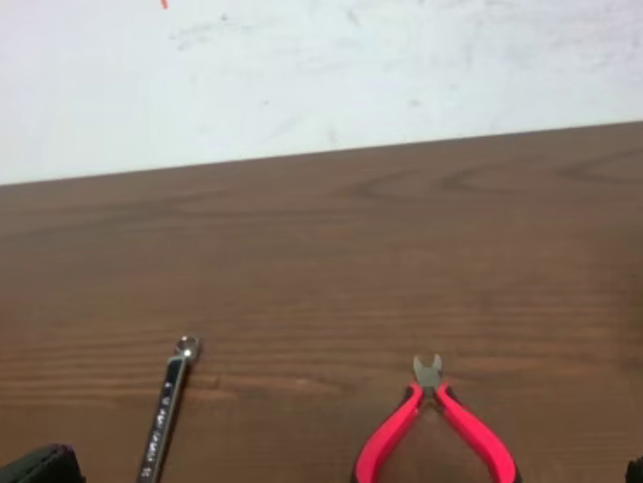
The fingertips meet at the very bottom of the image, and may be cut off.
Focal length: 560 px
Side offset from my fingertips to the pliers?
Roughly 1.6 inches to the right for the pliers.

Would the hand remain short of the pliers following a 3 inches forward move along its axis?
yes

